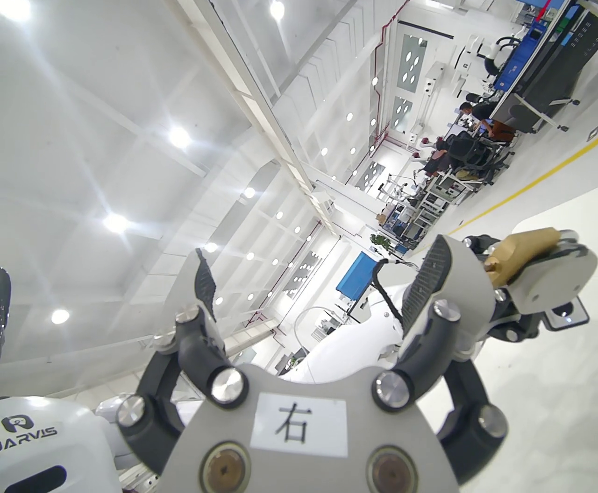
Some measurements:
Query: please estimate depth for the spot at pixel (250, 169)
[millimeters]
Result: About 4024 millimeters.
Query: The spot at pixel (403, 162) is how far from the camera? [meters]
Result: About 6.259 meters.
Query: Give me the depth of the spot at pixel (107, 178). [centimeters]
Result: About 268.8 centimeters.
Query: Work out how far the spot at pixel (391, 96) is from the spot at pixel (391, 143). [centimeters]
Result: About 122.8 centimeters.
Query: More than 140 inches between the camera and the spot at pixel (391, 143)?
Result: Yes.
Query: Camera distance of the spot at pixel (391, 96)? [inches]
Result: About 236.3 inches.
